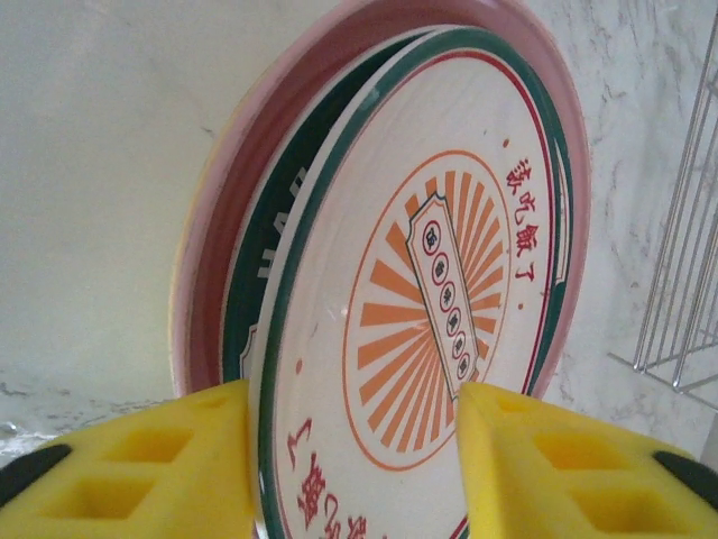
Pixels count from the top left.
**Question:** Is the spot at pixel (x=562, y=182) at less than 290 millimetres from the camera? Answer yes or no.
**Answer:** Yes

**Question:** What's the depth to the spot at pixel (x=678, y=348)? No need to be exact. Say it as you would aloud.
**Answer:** Four hundred thirty-nine millimetres

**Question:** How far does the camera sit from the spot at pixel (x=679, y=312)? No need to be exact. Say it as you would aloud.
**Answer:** Four hundred twenty millimetres

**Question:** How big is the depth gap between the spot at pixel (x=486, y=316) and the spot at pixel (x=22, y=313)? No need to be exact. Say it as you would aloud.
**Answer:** Seventy-six millimetres

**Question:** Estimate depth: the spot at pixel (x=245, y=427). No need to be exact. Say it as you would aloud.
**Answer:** Eighty-two millimetres

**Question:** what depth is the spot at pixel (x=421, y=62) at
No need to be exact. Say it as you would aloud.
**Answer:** One hundred fifteen millimetres

